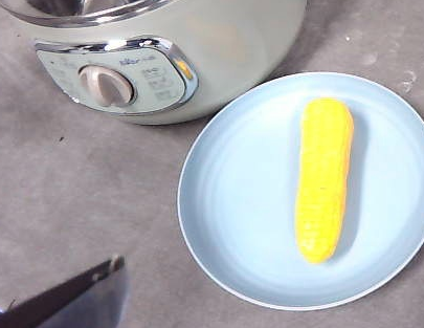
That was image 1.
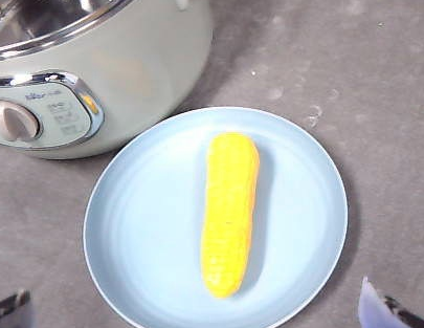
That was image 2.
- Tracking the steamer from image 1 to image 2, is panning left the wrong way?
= no
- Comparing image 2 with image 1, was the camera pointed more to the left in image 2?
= no
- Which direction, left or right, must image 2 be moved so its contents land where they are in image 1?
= right
